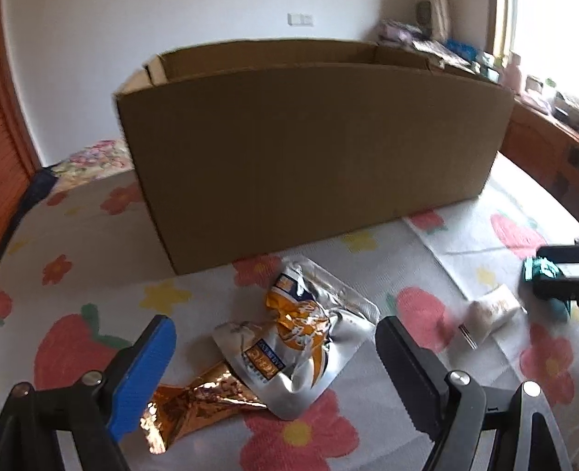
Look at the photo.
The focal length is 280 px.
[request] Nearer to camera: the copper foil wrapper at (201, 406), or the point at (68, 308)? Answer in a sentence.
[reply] The copper foil wrapper at (201, 406) is closer.
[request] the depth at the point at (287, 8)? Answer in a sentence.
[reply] The depth is 1382 mm.
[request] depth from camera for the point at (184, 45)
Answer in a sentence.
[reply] It's 1351 mm away.
